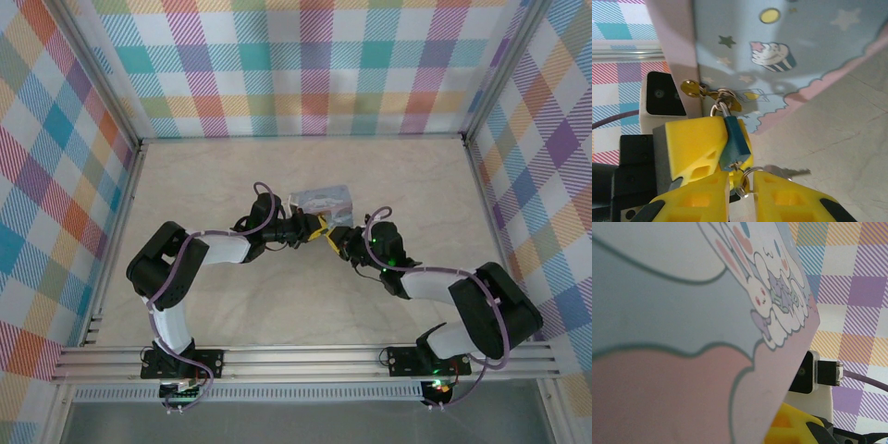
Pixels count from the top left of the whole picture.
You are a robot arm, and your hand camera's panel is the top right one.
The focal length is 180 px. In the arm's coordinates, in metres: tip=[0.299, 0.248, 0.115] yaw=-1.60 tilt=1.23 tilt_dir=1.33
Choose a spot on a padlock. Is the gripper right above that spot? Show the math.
Padlock: at (733, 138)
Spot straight below the gripper: (881, 146)
Offset right in the image ≈ -0.007 m
Offset up in the image ≈ 0.020 m
Image right, in the arm's axes = (cos(yaw), sin(yaw)) = (cos(-1.60), sin(-1.60)) = (-0.029, -1.000)
Image up, in the arm's axes = (-sin(yaw), cos(yaw)) = (1.000, -0.029)
Move = offset right × image right + offset up × image up = -0.007 × (-0.029, -1.000) + 0.020 × (1.000, -0.029) = (0.020, 0.006) m
Goal = tip + move = (0.299, 0.248) + (0.020, 0.006) = (0.319, 0.254) m
Distance to move = √(0.020² + 0.006²) = 0.021 m
Lined up (within 0.02 m)? 0.021 ≥ 0.02, so no
